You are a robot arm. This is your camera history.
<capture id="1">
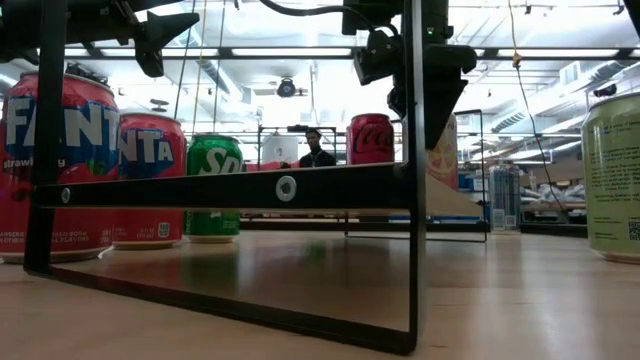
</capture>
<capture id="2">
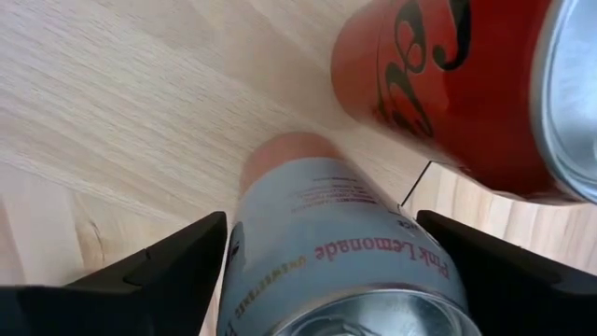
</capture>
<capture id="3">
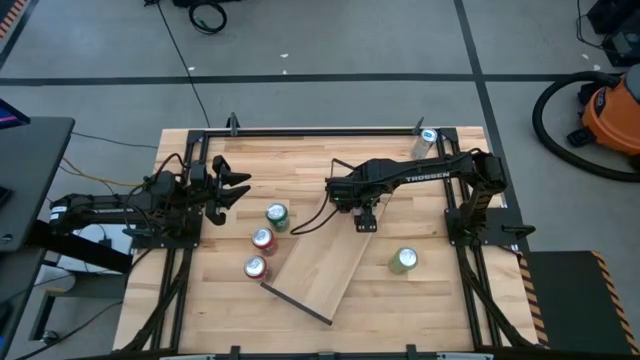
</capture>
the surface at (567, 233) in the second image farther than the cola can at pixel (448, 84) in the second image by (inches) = 9
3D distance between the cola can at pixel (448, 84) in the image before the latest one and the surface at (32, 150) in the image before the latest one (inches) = 8
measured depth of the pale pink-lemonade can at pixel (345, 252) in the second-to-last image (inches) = 3
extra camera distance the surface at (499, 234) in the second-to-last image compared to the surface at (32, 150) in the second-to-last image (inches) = 4
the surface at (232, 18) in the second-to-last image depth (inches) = 6
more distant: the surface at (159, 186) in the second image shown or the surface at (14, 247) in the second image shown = surface at (14, 247) in the second image shown
